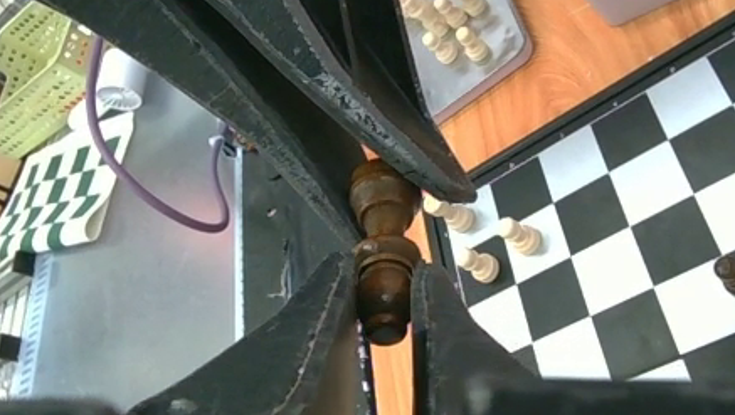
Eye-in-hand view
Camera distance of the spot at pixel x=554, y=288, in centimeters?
38.2
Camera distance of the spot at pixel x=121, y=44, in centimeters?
16.2
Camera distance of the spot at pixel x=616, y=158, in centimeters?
38.4
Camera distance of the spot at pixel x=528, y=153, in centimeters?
42.7
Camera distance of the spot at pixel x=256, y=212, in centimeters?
63.1
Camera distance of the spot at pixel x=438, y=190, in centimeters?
16.4
